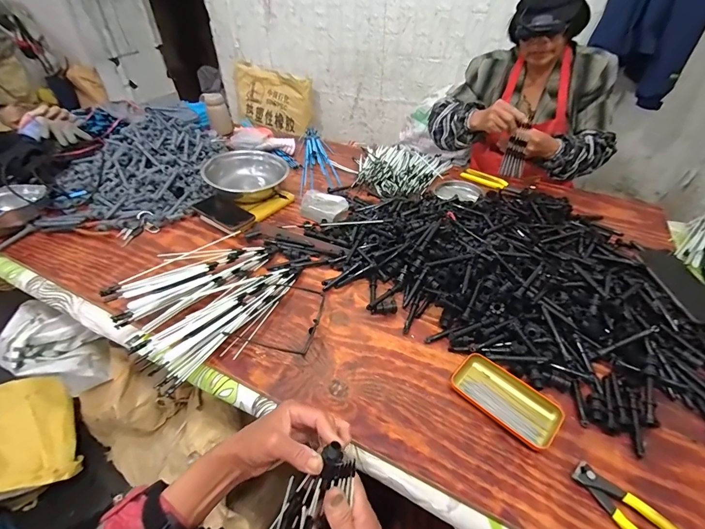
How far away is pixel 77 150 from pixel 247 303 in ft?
2.96

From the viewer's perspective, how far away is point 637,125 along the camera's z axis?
5.101 feet

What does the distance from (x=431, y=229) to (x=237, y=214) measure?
0.60 meters

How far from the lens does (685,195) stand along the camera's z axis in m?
1.40

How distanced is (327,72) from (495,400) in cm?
209.6

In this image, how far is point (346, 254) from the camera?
730mm

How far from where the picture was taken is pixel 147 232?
33.65 inches

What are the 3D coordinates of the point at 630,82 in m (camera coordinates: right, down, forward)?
(1.249, -0.816, 1.520)

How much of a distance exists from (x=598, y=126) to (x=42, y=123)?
173.6 centimetres

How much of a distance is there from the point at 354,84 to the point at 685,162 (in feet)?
5.54

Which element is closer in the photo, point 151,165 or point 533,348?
point 533,348

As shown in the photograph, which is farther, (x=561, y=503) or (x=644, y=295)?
(x=644, y=295)

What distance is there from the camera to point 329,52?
1.99 metres

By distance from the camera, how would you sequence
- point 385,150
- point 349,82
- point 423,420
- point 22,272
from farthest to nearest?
point 349,82 > point 385,150 > point 22,272 > point 423,420

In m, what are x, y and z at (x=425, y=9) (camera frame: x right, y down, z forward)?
(0.363, -1.259, 1.675)

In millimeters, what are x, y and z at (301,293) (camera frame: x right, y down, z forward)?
(-103, 59, 682)

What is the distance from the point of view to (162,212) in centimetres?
90.7

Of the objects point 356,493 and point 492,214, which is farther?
point 492,214

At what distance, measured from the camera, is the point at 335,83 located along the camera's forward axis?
2.07 meters

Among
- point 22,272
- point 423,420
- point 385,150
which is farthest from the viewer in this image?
point 385,150

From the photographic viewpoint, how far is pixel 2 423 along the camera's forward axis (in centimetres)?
110.3

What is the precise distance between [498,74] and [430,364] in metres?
1.05

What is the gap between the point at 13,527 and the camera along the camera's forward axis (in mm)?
1097
